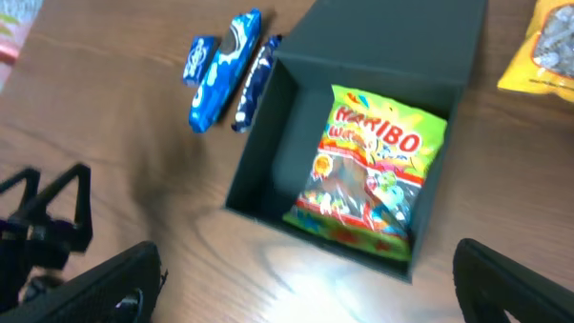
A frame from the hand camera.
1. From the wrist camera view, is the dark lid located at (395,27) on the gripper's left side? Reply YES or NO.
NO.
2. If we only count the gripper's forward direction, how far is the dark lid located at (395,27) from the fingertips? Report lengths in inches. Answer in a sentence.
The gripper's remaining advance to be level with the dark lid located at (395,27) is 11.8 inches.
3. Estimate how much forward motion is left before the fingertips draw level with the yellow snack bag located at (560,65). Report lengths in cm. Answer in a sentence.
To be level with the yellow snack bag located at (560,65), the gripper must still advance 23.7 centimetres.
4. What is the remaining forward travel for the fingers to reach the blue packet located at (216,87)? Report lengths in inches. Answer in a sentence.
Projected onto the approach axis, the distance from the fingertips to the blue packet located at (216,87) comes to 13.8 inches.
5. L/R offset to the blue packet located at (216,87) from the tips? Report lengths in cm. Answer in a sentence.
The lateral shift required before the jaws line up with the blue packet located at (216,87) is 11.9 centimetres left.
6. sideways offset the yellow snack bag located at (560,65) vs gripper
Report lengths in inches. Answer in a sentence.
The TCP must translate sideways to align with the yellow snack bag located at (560,65), by 9.9 inches right.
